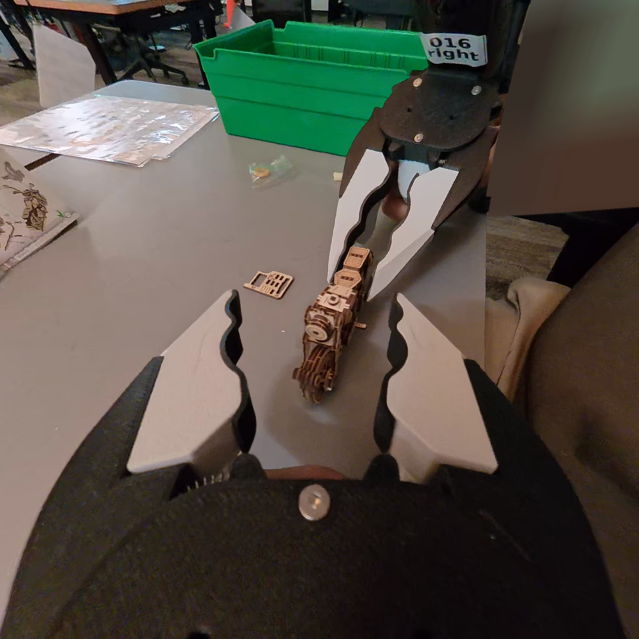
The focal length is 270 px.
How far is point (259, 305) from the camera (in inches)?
9.21

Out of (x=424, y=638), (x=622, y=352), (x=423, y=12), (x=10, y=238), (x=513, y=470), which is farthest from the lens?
(x=10, y=238)

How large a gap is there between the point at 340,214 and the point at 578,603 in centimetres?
20.4

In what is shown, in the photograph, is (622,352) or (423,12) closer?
(423,12)

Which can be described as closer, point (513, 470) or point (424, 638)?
point (424, 638)

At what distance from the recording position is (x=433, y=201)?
180mm

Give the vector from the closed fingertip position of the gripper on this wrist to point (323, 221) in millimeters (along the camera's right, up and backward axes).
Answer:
(4, 96, -151)

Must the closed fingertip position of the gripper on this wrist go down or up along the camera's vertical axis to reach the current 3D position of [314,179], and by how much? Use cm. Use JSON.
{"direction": "up", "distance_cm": 17.2}

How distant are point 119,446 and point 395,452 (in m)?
0.069

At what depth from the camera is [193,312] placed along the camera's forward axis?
22.9 cm

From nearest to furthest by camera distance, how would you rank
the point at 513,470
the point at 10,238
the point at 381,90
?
the point at 513,470 → the point at 10,238 → the point at 381,90

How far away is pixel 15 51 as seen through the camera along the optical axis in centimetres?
295.8

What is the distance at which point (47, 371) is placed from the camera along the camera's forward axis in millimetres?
196

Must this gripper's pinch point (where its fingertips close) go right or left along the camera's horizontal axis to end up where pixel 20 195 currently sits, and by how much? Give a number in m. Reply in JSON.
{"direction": "left", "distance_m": 0.288}

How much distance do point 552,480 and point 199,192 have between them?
0.394 metres

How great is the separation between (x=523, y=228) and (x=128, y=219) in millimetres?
1848

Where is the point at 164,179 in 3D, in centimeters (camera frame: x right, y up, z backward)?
(-20.4, 18.4, -35.2)

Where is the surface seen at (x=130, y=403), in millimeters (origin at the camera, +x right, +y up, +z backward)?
(-52, -23, -73)

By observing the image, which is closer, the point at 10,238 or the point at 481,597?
the point at 481,597

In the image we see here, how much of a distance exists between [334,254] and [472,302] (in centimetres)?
13.4

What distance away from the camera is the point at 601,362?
0.175m

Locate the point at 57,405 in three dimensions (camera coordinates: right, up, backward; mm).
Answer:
(-178, -58, -182)

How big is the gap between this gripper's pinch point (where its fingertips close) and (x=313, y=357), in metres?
0.038

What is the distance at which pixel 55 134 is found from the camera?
0.424 metres

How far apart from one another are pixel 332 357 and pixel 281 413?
0.179 feet

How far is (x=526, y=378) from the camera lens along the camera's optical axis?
0.228 m

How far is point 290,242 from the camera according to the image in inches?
11.12
